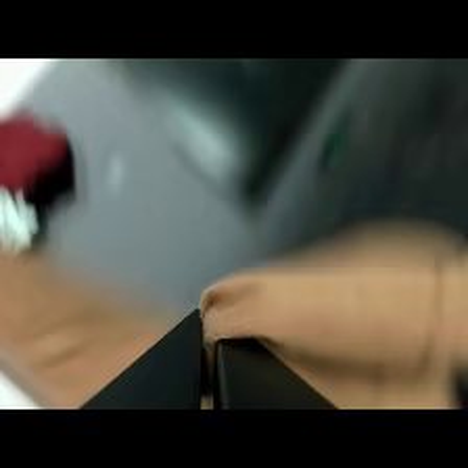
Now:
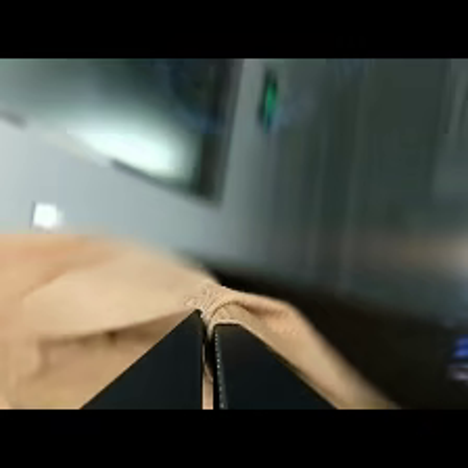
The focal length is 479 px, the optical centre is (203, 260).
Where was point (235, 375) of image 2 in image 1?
on the gripper
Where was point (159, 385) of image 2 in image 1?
on the gripper
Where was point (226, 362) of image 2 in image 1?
on the gripper
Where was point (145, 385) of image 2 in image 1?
on the gripper
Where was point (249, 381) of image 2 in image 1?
on the gripper
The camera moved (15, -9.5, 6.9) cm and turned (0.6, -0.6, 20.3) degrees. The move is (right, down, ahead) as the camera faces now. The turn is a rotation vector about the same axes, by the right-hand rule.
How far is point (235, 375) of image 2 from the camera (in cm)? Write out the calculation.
Same point in image 1: it moves with the camera, so can't triangulate
Depth by eye ≈ 13.9 cm
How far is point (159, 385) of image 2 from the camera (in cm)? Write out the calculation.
Same point in image 1: it moves with the camera, so can't triangulate
Depth by eye ≈ 13.0 cm
